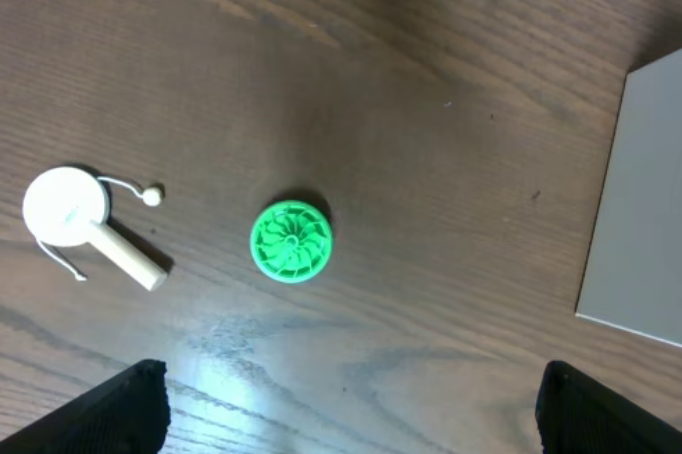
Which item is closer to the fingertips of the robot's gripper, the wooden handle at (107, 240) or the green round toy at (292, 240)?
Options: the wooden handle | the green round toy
the green round toy
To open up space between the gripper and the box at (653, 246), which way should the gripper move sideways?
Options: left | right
left
